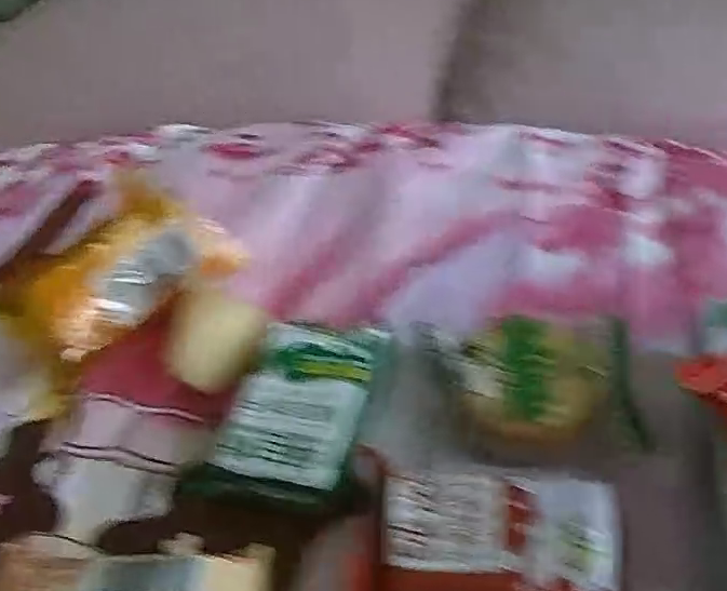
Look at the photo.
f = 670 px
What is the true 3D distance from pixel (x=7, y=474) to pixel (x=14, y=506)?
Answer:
Best guess: 1.6 centimeters.
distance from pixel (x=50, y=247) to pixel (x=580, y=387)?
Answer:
~28.2 centimeters
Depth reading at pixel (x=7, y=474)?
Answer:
It's about 23.9 centimeters away.
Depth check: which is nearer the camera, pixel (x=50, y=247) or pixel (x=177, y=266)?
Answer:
I'd say pixel (x=177, y=266).
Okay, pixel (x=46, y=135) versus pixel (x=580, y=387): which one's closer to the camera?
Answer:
Looks like pixel (x=580, y=387).
